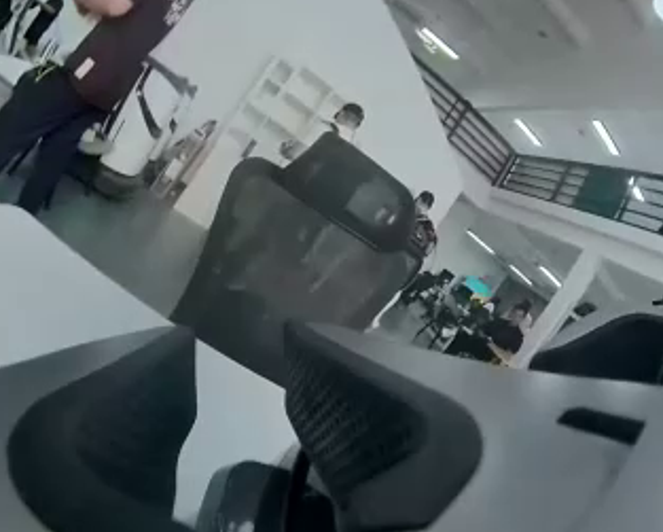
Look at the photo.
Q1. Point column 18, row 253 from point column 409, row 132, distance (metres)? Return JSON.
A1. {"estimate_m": 3.890}

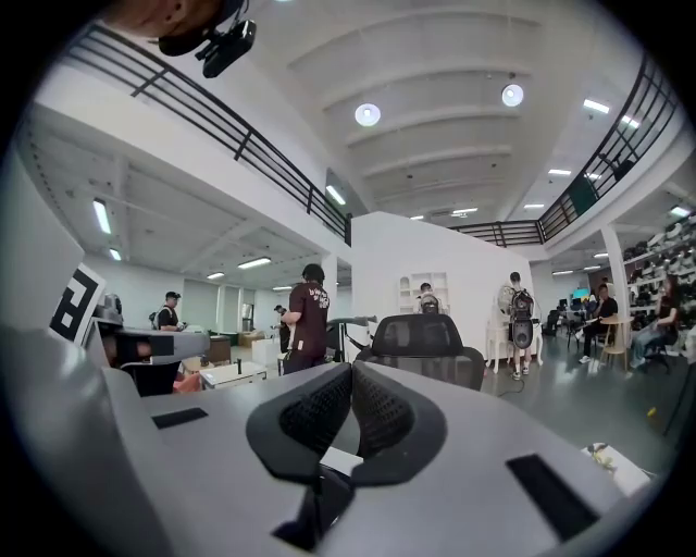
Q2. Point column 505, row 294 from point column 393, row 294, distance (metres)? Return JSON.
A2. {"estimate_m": 2.282}

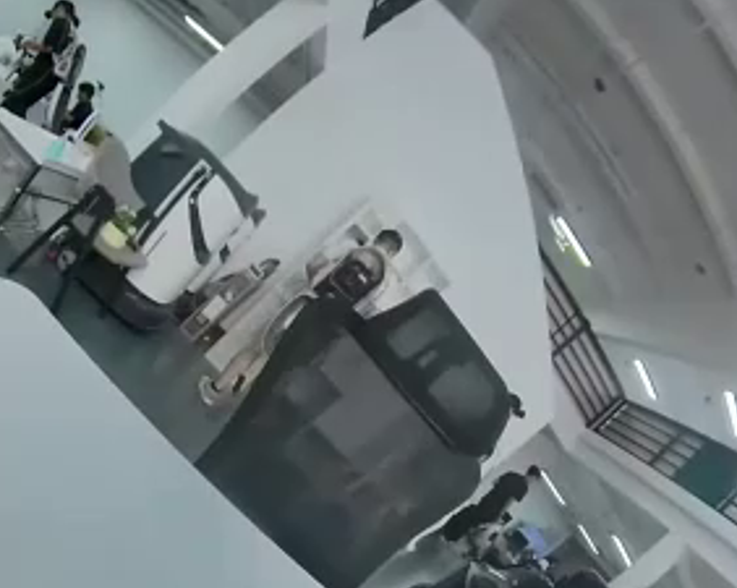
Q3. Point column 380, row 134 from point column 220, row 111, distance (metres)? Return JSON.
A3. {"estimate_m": 1.415}

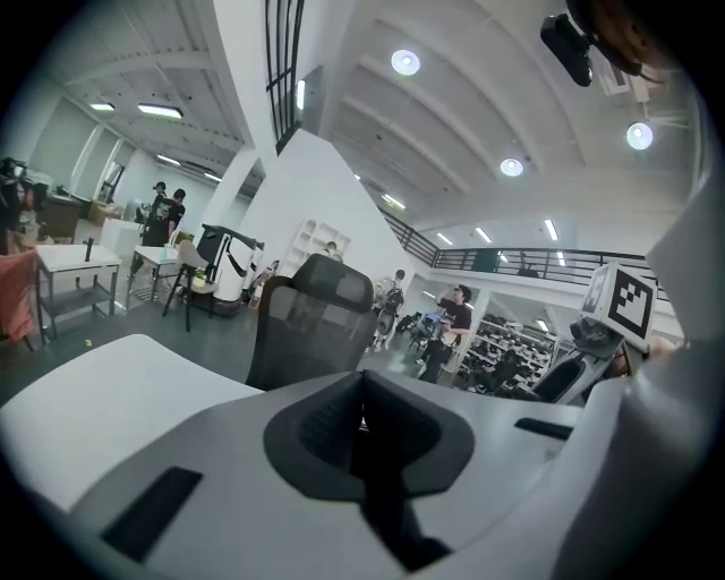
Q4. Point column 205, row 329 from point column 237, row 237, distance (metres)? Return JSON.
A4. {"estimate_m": 1.144}

